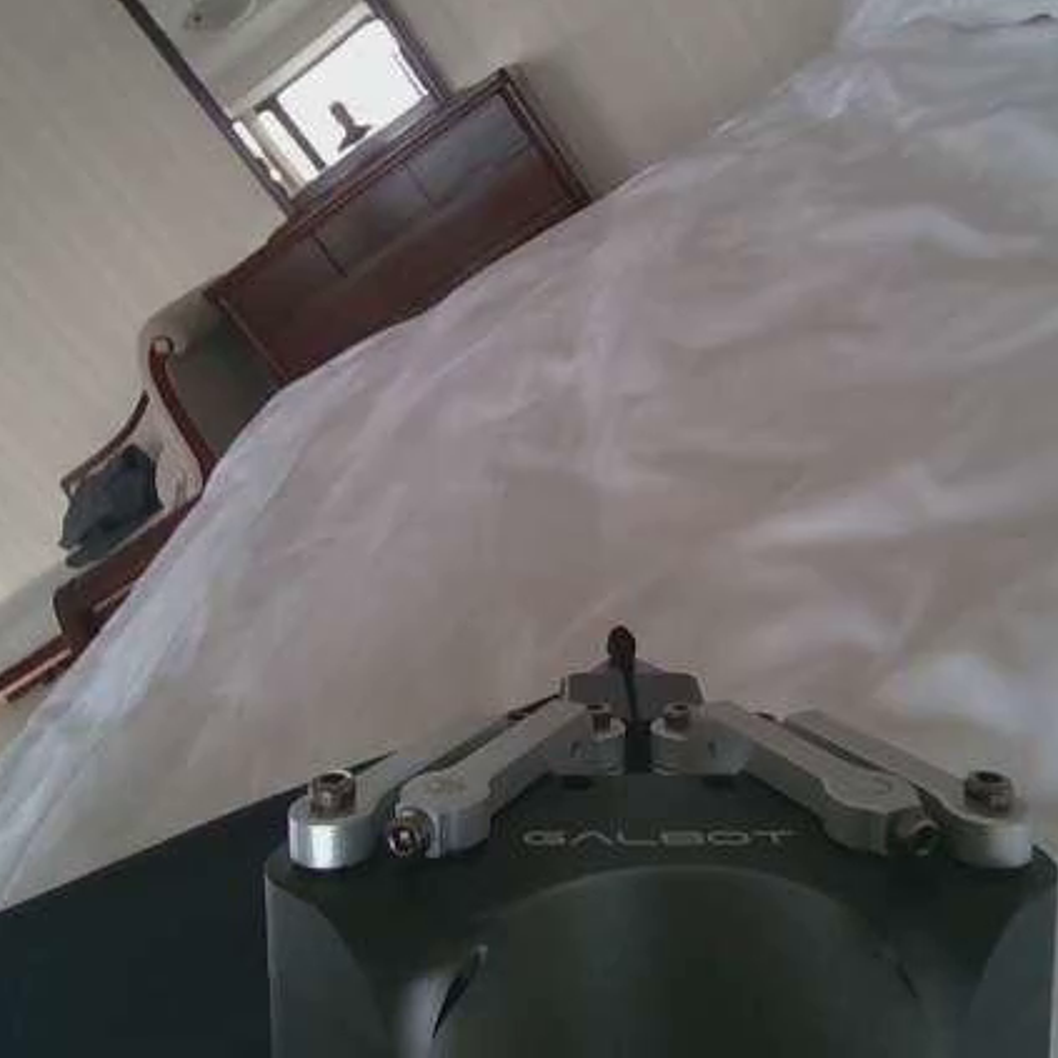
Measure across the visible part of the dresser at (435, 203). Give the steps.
Physical size ≈ 113.5 cm
Edge pixels: (241, 331), (546, 131)
Apparent size = √((546 − 241)² + (331 − 131)²) = 365 px
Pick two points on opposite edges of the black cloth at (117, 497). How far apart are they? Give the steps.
Physical size ≈ 40.2 cm
Edge pixels: (62, 544), (154, 467)
Apparent size = √((154 − 62)² + (544 − 467)²) = 120 px
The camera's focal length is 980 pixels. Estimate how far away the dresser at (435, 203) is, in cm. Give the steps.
Depth = focal length × physical size / apparent size = 980 × 113.5 / 365 = 304.7 cm
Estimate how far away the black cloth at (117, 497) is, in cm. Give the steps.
Depth = focal length × physical size / apparent size = 980 × 40.2 / 120 = 328.3 cm
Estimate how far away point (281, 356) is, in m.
3.116
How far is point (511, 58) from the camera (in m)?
3.196
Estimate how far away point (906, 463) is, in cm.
39.8
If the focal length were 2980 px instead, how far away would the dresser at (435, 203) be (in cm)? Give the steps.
Depth = focal length × physical size / apparent size = 2980 × 113.5 / 365 = 926.7 cm
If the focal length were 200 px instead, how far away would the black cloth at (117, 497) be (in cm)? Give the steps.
Depth = focal length × physical size / apparent size = 200 × 40.2 / 120 = 67.0 cm
